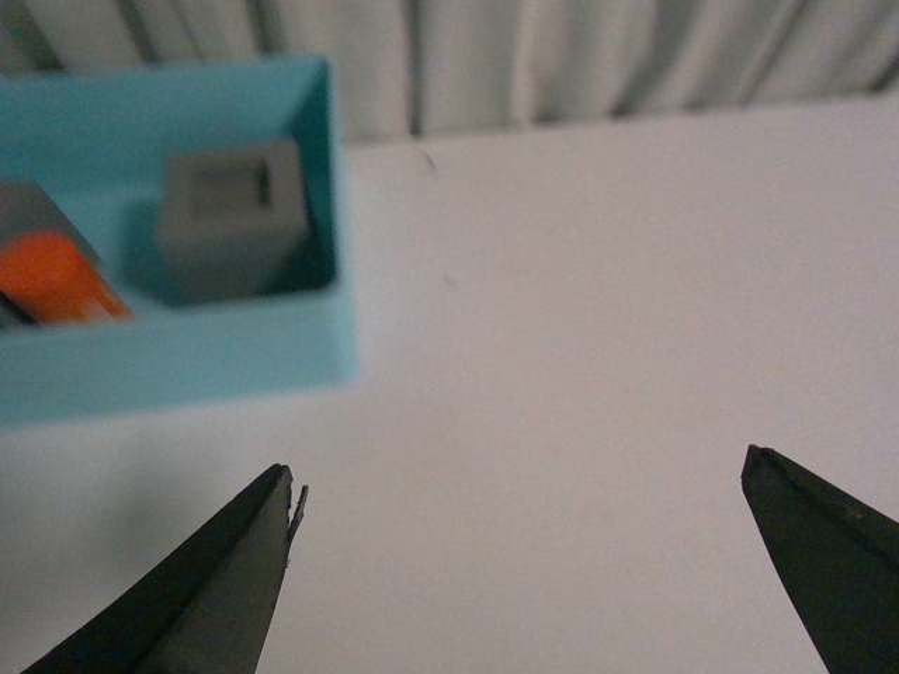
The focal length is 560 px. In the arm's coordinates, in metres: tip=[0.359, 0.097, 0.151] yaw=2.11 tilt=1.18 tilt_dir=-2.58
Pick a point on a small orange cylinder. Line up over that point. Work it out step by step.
Small orange cylinder: pixel (48, 277)
Where the gripper would land: (474, 668)
Offset right in the image ≈ -0.255 m
Offset up in the image ≈ 0.187 m
Image right, in the arm's axes = (cos(yaw), sin(yaw)) = (cos(2.11), sin(2.11)) = (-0.513, 0.858)
Image up, in the arm's axes = (-sin(yaw), cos(yaw)) = (-0.858, -0.513)
Move = offset right * image right + offset up * image up = -0.255 * (-0.513, 0.858) + 0.187 * (-0.858, -0.513) = (-0.030, -0.315) m
Target = tip + move = (0.359, 0.097) + (-0.030, -0.315) = (0.329, -0.218) m
Distance to move = sqrt((-0.030)^2 + (-0.315)^2) = 0.316 m
Already lined up (within 0.02 m)? 0.316 >= 0.02, so no
